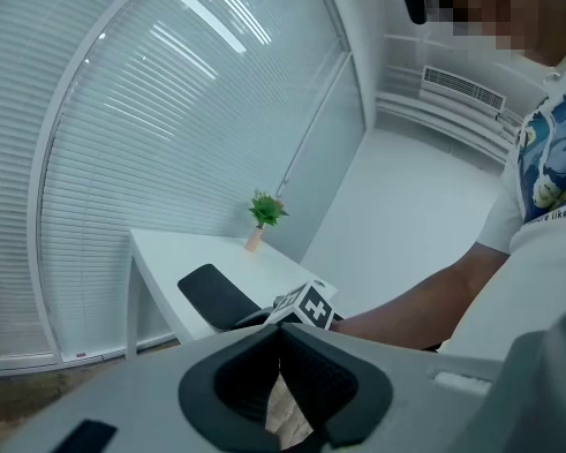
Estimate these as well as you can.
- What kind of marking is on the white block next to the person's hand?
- It has a bold black square with a white pattern inside, like a printed marker.
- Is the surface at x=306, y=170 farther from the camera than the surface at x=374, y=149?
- no
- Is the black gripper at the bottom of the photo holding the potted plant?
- No, the plant is standing on the white table, away from the gripper.
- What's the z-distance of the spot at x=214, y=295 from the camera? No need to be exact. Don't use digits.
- forty centimetres
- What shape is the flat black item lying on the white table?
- A rectangle with rounded corners
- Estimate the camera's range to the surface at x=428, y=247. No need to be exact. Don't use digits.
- one hundred seventy-eight centimetres
